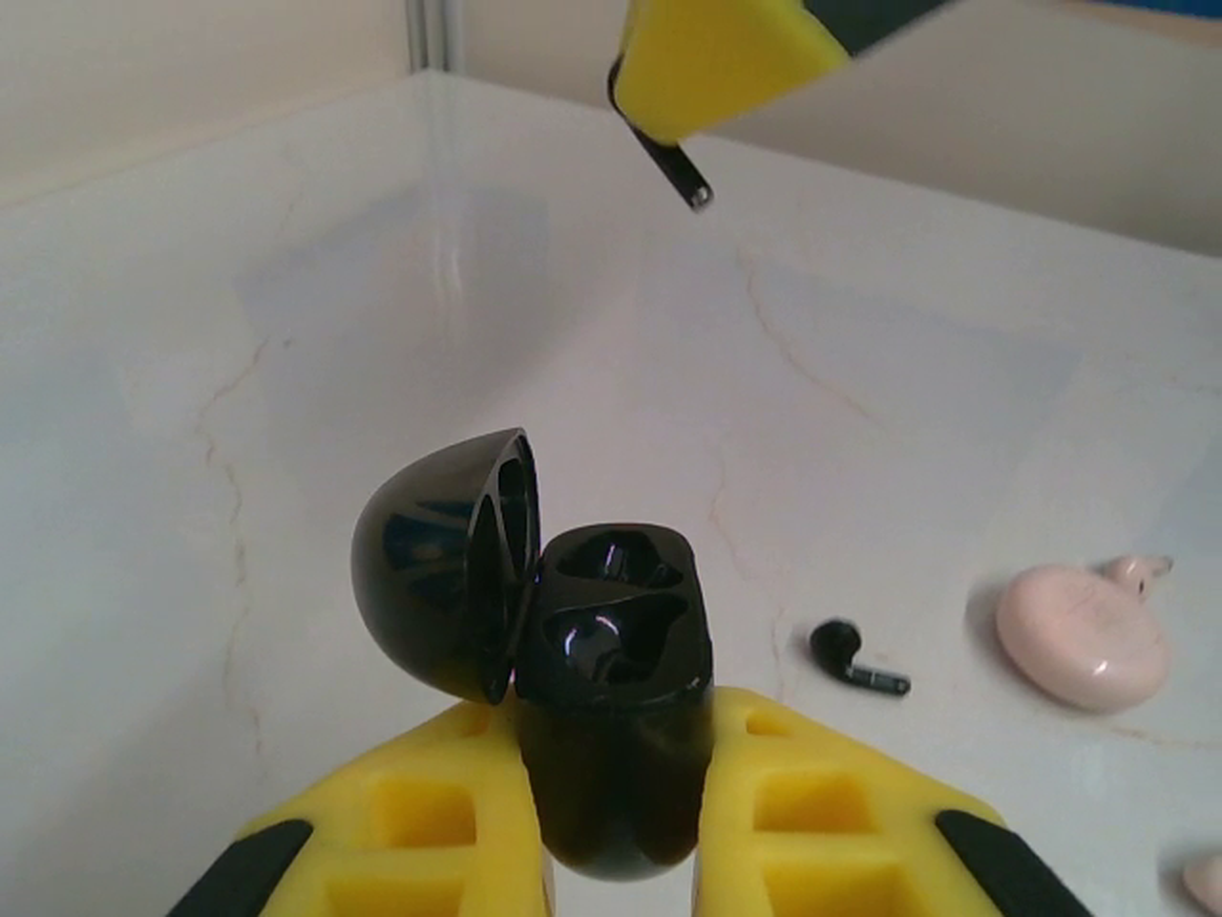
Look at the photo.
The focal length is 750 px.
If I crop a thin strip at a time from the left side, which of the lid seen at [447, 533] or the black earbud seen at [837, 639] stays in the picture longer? The black earbud.
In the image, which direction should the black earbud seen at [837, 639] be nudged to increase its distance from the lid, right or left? Right.
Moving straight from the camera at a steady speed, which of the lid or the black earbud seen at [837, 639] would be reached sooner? The lid.
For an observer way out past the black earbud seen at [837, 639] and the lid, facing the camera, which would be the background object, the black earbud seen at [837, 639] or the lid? The lid.
